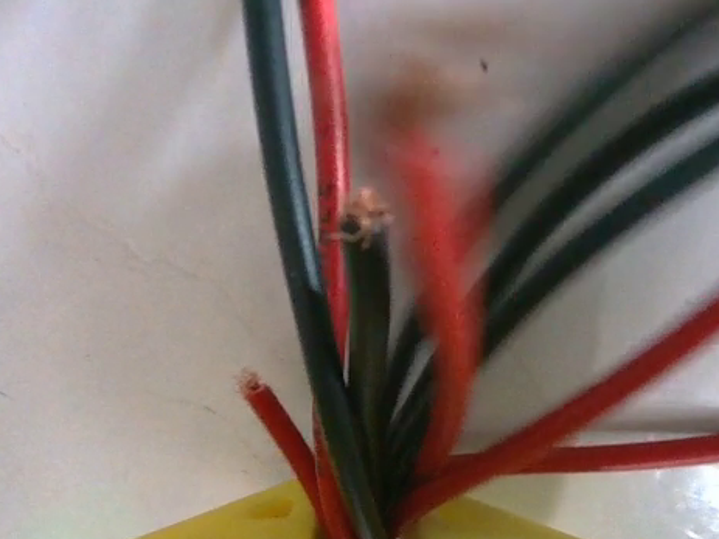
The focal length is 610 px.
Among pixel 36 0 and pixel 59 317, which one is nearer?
pixel 36 0

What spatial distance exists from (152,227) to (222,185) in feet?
0.041

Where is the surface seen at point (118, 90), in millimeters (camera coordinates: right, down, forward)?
(-27, -20, 70)

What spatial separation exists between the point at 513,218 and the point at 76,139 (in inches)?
2.08

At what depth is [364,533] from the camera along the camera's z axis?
7.4 centimetres

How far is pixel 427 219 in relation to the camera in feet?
0.221

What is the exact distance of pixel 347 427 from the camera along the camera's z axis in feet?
0.226

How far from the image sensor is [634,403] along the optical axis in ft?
0.237

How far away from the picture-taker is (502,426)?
0.259 ft

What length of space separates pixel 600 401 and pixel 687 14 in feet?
0.136

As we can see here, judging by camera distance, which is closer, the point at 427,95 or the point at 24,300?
the point at 427,95

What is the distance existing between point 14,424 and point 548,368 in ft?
0.302

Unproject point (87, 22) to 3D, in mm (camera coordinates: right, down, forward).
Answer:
(-30, -27, 67)

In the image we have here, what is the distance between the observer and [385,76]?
62 mm

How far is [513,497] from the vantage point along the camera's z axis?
8.4cm

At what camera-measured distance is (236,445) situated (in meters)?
0.094

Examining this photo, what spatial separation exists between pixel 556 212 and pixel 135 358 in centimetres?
6.3

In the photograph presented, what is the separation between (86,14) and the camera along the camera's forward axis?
0.220 ft

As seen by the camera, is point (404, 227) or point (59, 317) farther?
point (59, 317)

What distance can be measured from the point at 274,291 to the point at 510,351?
3.0cm

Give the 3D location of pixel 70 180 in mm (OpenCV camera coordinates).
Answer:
(-37, -11, 78)
